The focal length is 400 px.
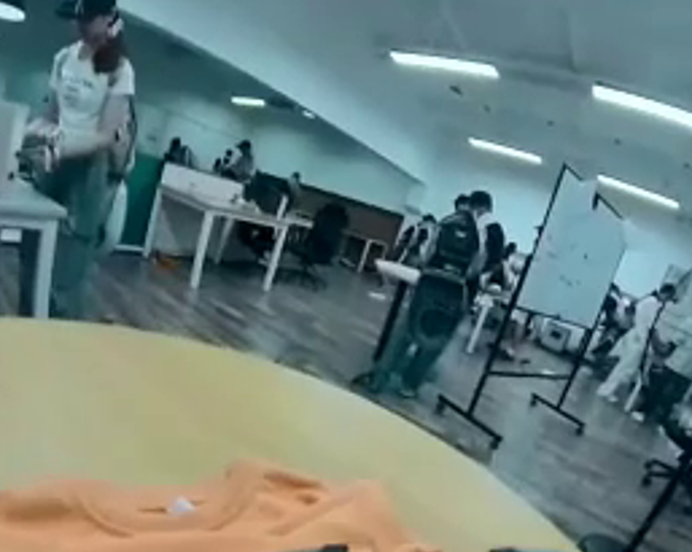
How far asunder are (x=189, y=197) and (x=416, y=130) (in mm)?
3340

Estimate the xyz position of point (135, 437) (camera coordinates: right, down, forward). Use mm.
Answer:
(-220, 156, 383)

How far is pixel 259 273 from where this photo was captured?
190.66 inches

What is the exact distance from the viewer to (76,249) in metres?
1.686

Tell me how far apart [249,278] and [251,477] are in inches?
166.79

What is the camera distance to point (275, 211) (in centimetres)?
482.3

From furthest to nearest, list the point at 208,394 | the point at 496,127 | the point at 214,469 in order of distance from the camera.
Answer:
the point at 496,127, the point at 208,394, the point at 214,469

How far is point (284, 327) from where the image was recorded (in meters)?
3.276

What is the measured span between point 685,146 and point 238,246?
548.9 centimetres

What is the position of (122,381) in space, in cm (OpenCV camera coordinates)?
(-28.2, 12.1, 48.0)

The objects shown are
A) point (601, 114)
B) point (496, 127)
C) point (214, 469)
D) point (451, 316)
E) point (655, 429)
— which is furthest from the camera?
point (496, 127)

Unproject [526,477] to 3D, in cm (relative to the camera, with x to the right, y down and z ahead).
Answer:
(95.0, 107.9, 184.6)

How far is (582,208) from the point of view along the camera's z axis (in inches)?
89.31

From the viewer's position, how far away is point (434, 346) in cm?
217.5

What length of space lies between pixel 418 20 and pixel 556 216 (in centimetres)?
359.1

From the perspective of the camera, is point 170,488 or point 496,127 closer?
point 170,488

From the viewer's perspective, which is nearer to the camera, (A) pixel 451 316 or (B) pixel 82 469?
(B) pixel 82 469

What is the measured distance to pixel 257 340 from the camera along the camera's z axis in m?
2.819

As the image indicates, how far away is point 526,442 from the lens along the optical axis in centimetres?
227.9

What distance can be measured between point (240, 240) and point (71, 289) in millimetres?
3102

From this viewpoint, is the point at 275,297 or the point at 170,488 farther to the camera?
the point at 275,297

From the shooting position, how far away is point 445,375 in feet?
10.428

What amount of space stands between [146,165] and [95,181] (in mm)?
2419
